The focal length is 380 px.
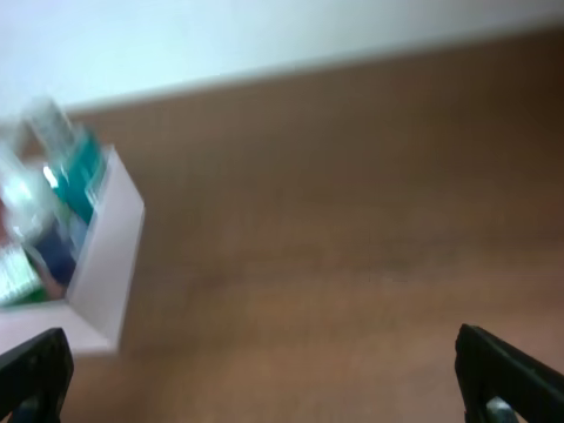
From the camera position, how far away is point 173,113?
23.20 inches

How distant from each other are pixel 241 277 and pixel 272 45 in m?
0.422

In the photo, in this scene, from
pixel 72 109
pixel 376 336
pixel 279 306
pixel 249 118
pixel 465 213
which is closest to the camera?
pixel 376 336

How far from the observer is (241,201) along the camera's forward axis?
0.454 m

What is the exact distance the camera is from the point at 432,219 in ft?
1.347

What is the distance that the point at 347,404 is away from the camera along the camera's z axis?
0.992 feet

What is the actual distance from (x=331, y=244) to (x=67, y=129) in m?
0.279

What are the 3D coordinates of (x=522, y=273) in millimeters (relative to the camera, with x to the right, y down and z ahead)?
(218, 56, 361)

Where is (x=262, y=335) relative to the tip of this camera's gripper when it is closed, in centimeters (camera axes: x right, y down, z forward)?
(-1.1, 7.7, 24.9)

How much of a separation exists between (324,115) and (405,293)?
28.6cm

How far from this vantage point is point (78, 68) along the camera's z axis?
60.7 centimetres

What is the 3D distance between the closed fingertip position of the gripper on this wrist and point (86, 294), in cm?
26.8

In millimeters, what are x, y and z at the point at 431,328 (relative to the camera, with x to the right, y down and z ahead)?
(127, 100, 335)

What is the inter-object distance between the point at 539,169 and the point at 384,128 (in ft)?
0.583

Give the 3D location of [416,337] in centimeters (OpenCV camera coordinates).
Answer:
(11.3, 10.7, 33.1)

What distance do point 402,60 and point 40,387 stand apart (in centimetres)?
65.2

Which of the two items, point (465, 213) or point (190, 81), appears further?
point (190, 81)

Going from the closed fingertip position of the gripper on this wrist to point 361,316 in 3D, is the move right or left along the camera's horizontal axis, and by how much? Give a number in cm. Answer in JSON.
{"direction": "right", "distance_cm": 7.8}

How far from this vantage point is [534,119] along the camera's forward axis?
1.625 ft

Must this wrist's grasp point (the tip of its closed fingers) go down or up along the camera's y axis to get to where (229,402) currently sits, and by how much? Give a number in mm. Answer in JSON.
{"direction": "down", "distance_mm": 122}

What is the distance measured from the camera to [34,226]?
333 mm

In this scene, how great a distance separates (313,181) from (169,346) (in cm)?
24.3

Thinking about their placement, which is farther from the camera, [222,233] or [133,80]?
[133,80]

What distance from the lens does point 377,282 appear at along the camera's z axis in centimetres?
36.8

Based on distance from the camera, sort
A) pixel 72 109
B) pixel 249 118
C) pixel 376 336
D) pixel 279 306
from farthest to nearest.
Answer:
pixel 72 109, pixel 249 118, pixel 279 306, pixel 376 336

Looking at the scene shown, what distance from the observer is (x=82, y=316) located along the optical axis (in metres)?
0.301
